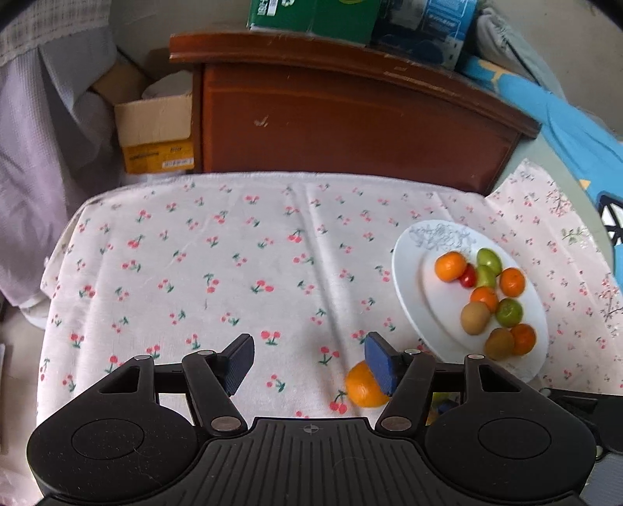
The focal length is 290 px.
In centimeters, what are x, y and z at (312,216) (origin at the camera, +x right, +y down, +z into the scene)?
(0.0, -5.4, 29.6)

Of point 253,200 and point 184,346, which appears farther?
point 253,200

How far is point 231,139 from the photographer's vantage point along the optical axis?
0.931ft

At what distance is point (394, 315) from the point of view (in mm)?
238

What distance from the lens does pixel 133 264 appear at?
21.9cm

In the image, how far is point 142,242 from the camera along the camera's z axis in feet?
0.77

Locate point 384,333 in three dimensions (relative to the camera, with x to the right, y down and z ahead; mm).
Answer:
(58, 52, 225)

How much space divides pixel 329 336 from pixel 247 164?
0.22 metres

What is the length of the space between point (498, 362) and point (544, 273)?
216 mm

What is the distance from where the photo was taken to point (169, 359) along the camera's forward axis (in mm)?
178

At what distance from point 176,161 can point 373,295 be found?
379 mm

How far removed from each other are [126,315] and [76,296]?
57 mm

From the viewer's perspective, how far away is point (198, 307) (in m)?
0.21

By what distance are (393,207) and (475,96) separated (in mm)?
179

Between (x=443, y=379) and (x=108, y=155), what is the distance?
0.51m

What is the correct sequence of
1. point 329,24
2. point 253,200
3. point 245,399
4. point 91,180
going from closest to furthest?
point 245,399 → point 329,24 → point 253,200 → point 91,180

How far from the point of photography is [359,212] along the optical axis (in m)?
0.32

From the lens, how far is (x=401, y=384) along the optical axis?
3.11 inches

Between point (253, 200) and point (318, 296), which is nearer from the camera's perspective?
point (318, 296)

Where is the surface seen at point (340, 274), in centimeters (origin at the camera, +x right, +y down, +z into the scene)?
(2.5, 0.5, 25.4)

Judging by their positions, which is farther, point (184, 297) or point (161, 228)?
point (161, 228)

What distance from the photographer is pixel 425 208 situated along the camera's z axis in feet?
1.16

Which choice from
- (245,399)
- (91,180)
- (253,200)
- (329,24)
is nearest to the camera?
(245,399)
